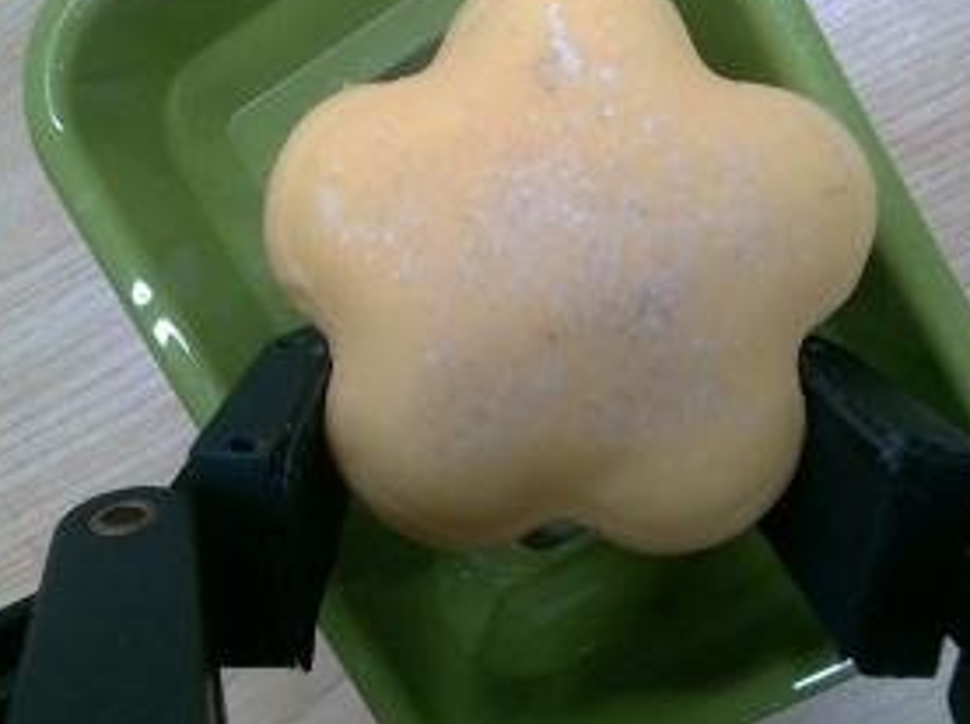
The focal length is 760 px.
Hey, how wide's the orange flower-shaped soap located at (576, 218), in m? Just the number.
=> 0.062
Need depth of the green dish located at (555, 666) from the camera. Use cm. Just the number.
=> 12.7
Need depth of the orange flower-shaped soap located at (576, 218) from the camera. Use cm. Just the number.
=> 7.3
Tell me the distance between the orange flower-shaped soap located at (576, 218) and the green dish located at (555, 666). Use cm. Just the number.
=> 8.4
